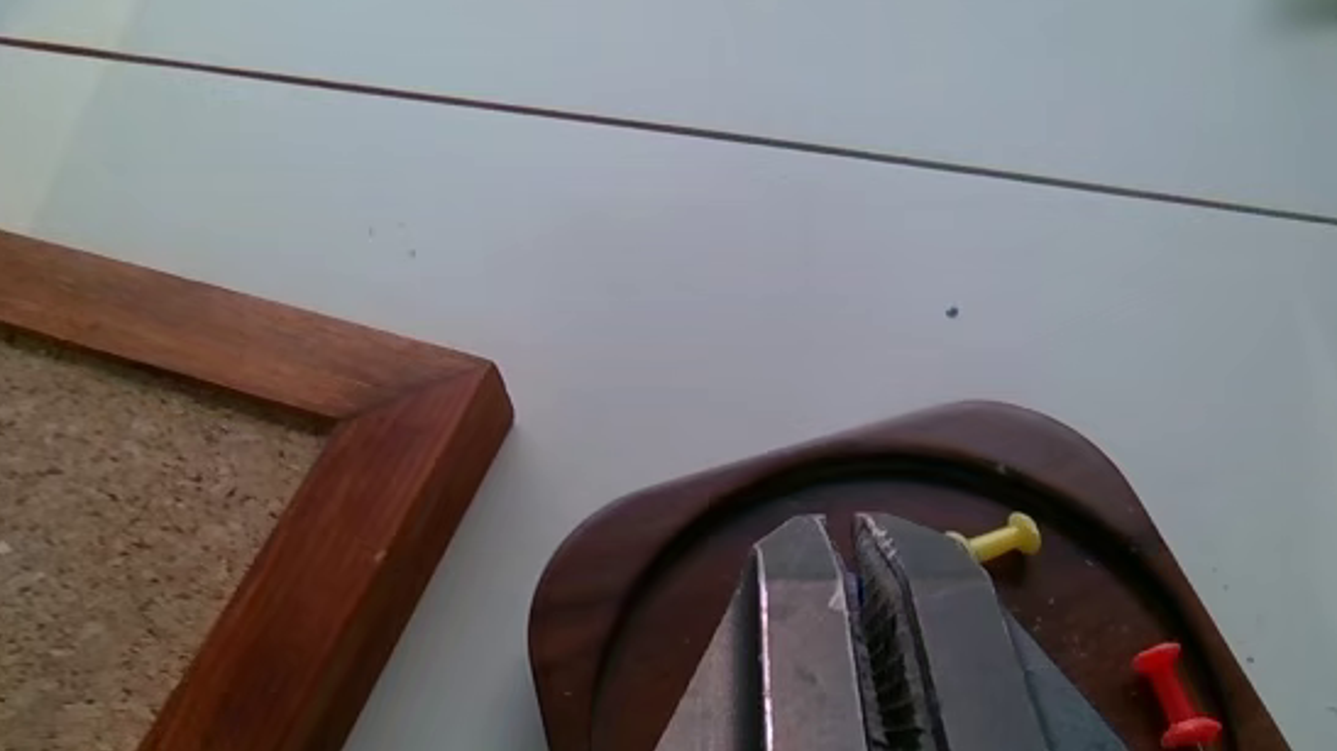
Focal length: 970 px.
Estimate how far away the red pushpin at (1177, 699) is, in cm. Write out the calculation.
Real size ≈ 1.4 cm
Edge pixels: (1158, 647), (1195, 745)
Size in pixels = √((1195 - 1158)² + (745 - 647)²) = 105 px
Depth = focal length · real size / size in pixels = 970 · 1.4 / 105 = 12.9 cm
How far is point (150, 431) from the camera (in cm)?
15.5
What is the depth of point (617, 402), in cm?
17.2
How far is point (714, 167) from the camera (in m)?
0.202
